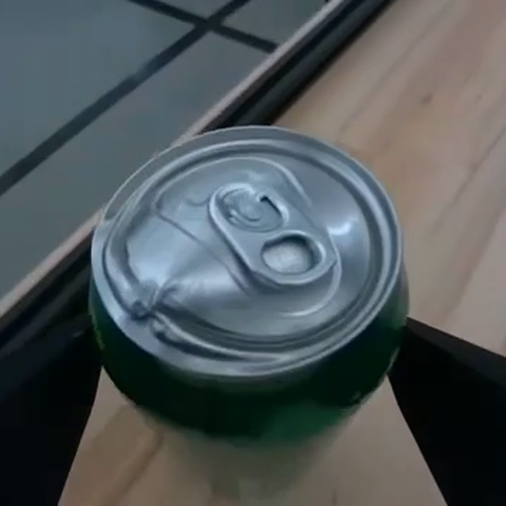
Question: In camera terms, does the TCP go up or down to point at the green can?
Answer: up

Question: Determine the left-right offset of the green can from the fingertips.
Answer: left by 0.4 cm

